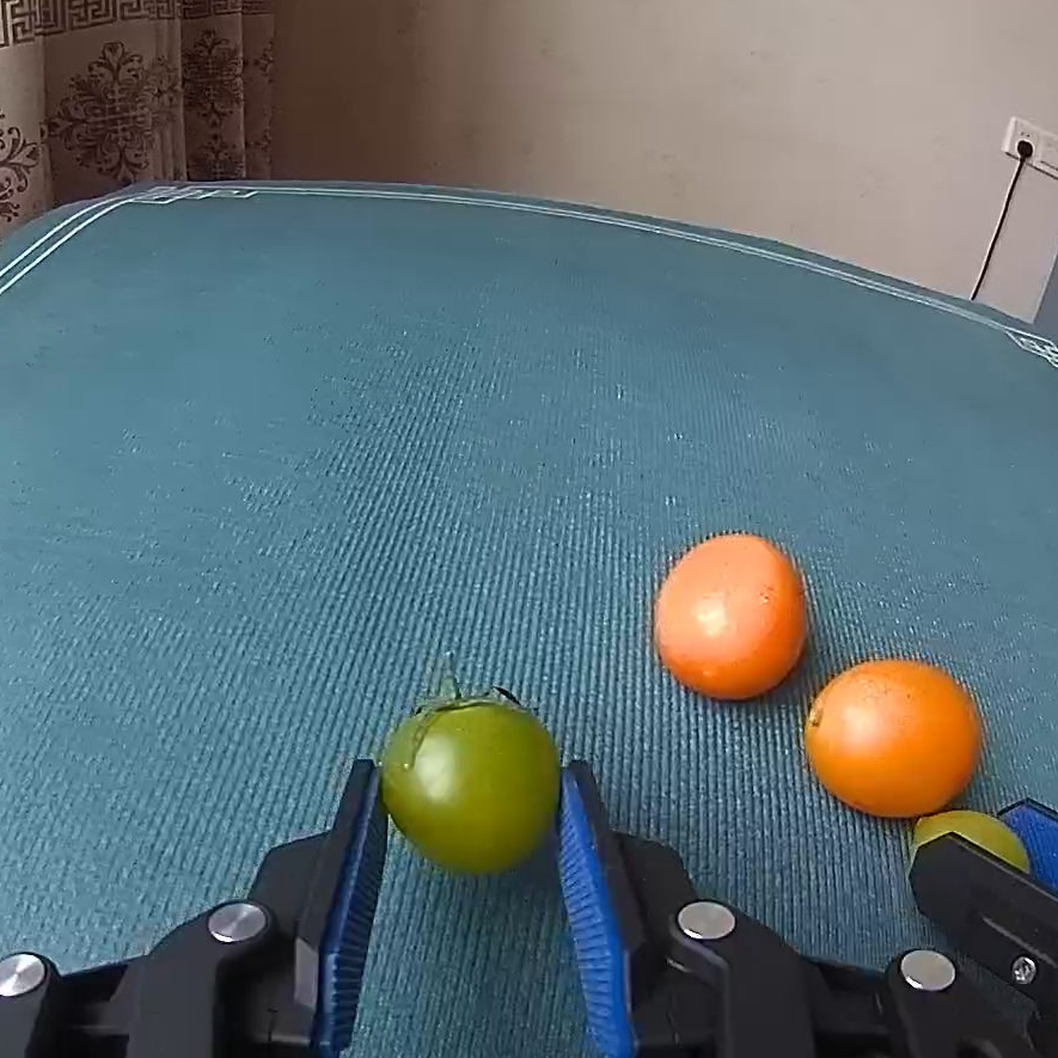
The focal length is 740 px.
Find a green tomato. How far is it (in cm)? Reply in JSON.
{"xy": [470, 775], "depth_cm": 11.2}
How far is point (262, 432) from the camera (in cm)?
22.6
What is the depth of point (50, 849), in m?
0.129
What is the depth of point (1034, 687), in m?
0.184
